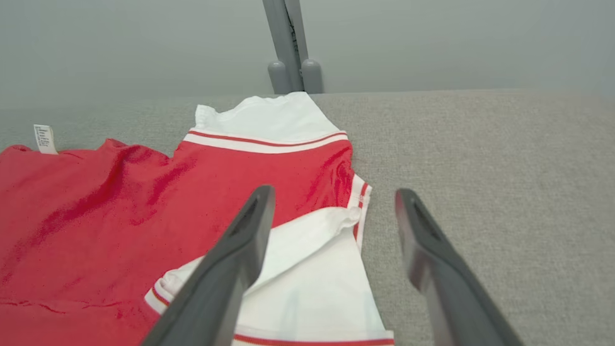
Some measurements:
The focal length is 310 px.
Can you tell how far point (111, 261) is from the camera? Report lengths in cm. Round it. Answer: 24
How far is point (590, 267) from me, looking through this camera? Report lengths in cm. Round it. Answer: 19
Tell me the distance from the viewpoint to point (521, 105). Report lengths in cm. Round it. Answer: 30
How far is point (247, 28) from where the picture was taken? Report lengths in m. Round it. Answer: 0.60
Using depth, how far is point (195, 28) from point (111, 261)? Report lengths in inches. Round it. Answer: 20
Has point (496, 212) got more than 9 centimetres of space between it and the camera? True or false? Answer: true
